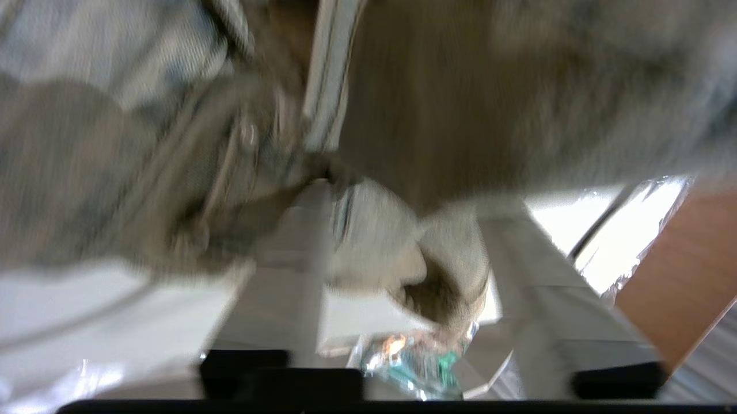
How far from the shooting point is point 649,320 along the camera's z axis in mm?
539

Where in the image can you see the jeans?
(490, 85)

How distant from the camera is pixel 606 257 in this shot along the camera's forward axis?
0.466m

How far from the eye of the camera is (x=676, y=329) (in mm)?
526

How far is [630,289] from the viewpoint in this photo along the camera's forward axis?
0.563m
